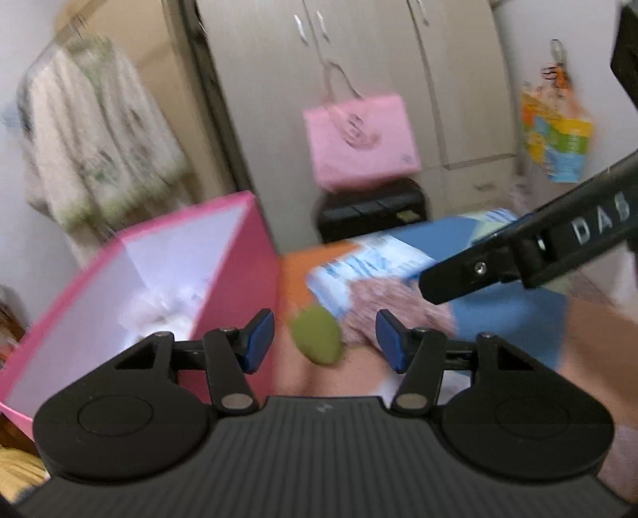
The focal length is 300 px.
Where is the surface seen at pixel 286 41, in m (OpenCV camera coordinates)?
(-0.114, -0.669, 0.800)

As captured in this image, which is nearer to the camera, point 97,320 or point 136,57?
point 97,320

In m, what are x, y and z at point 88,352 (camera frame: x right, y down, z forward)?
(-0.245, 0.112, 0.226)

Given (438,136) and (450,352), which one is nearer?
(450,352)

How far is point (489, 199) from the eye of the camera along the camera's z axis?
1072 millimetres

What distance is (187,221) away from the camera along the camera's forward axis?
12.99 inches

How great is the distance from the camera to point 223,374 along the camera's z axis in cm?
7.4

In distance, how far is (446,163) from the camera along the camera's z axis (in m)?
1.002

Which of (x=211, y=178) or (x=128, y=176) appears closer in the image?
(x=128, y=176)

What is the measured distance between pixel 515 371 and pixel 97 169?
3.225 feet

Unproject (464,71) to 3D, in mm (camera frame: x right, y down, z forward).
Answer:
(507, -620, 837)

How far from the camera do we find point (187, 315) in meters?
0.276

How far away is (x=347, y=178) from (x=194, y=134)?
0.649 m

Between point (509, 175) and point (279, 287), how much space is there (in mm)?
1122

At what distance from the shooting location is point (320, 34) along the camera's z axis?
2.595ft

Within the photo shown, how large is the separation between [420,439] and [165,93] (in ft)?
4.194

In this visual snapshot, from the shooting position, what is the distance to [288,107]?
35.65 inches

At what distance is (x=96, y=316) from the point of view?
0.838ft

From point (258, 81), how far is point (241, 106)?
0.347 feet

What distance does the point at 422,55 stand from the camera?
2.685 ft

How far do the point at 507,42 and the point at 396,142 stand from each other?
65.8 cm

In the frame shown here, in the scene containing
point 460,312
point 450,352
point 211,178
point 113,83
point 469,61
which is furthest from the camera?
point 211,178

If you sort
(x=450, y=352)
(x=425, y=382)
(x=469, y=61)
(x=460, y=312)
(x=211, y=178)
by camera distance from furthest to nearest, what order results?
(x=211, y=178), (x=469, y=61), (x=460, y=312), (x=450, y=352), (x=425, y=382)
